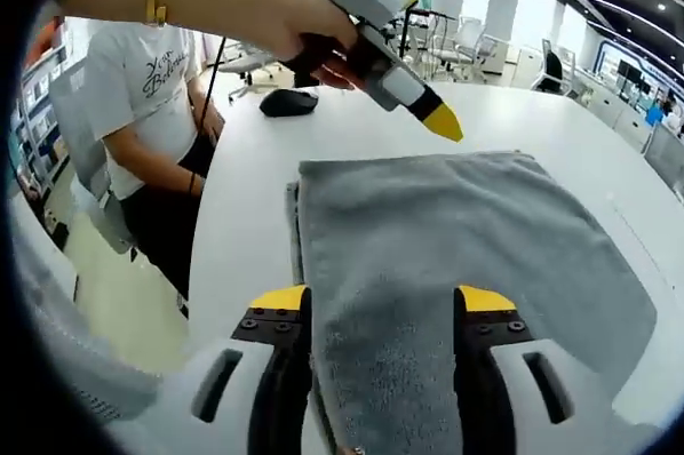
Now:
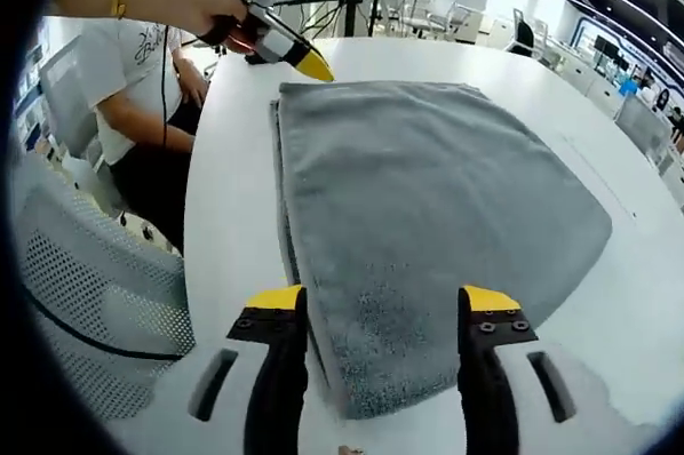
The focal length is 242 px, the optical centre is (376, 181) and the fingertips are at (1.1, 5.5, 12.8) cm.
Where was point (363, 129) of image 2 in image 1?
[399, 232]
